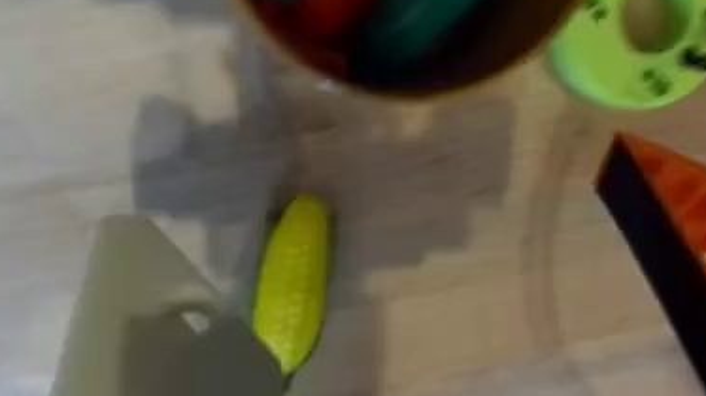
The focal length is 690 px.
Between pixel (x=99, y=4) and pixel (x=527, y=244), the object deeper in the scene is pixel (x=527, y=244).
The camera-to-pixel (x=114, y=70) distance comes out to 31 cm.
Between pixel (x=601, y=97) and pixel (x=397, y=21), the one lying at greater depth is pixel (x=601, y=97).
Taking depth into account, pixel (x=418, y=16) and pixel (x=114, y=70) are 14 cm apart.
